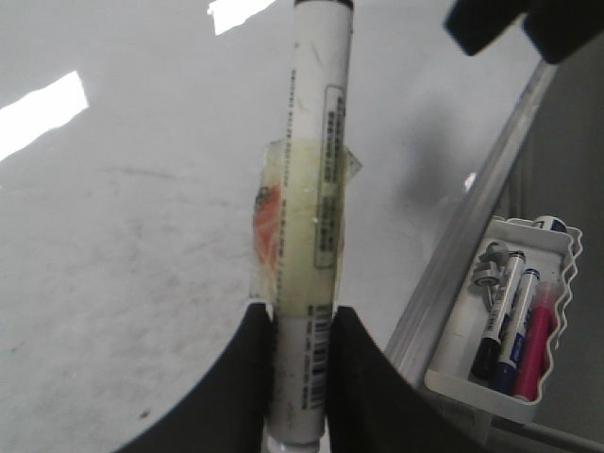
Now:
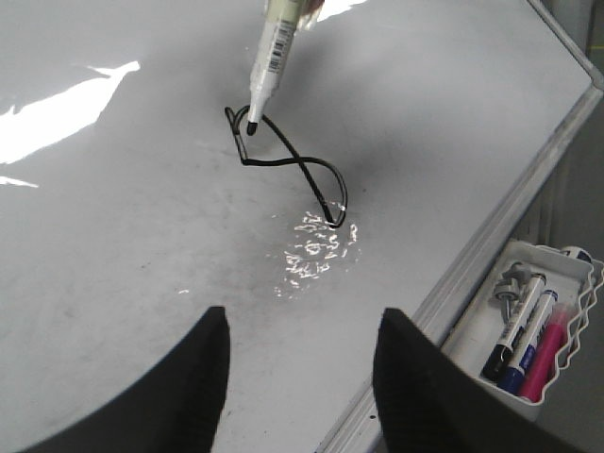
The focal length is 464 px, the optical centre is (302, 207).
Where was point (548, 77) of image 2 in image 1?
[507, 39]
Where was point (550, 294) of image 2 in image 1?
[532, 274]
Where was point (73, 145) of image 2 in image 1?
out of view
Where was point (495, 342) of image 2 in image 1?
[481, 334]
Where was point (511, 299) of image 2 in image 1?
[492, 284]
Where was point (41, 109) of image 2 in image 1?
out of view
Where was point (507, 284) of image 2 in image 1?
[485, 268]
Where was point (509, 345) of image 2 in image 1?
[496, 338]
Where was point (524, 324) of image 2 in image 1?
[508, 310]
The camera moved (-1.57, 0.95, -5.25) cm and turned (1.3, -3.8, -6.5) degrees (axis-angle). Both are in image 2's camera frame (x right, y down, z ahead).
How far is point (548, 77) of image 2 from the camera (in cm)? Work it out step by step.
Same point in image 1: (507, 39)
Lens distortion: small
With the camera's turn undone = (507, 39) rotated by (-1.3, 3.8, 6.5) degrees = (561, 72)
Disparity in x = 561 − 548 = 13 px
Pixels from centre = 561 − 302 = 259 px
Depth = (focal length × move right − pixels from centre × move ahead) / disparity = (464 × (-1.57) − 259 × (-5.25)) / 13 = (-728.48 − (-1359.75)) / 13 = 631.27 / 13 = 48.6 cm
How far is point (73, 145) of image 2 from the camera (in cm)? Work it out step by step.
Same point in image 1: out of view, so can't triangulate
Depth ≈ 19.9 cm
